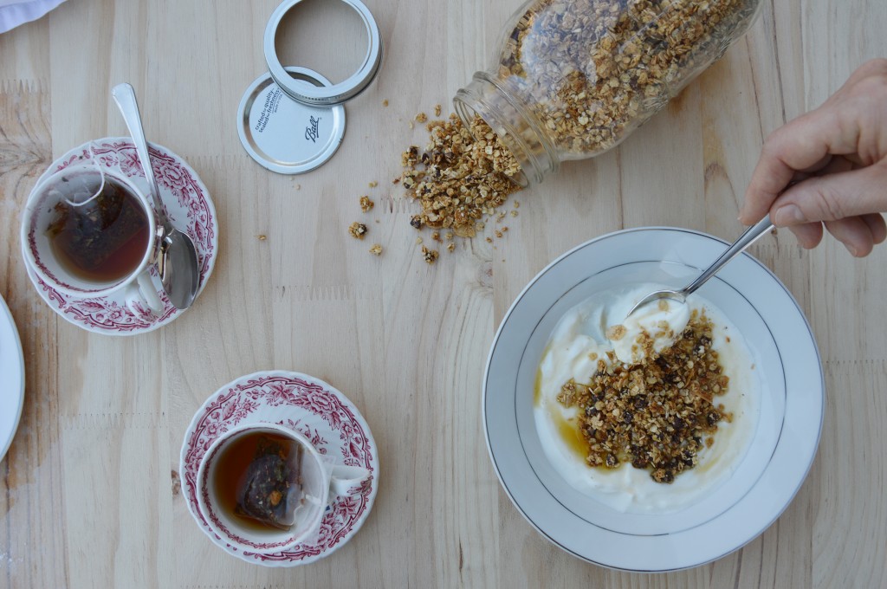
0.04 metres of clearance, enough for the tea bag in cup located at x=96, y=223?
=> nope
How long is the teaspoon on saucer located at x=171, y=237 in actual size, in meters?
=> 0.145 metres
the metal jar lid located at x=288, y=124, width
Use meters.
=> 0.071 metres
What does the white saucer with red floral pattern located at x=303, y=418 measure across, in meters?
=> 0.122 metres
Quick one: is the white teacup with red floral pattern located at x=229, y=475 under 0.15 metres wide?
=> yep
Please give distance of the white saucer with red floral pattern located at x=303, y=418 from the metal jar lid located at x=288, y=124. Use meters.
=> 0.194 metres
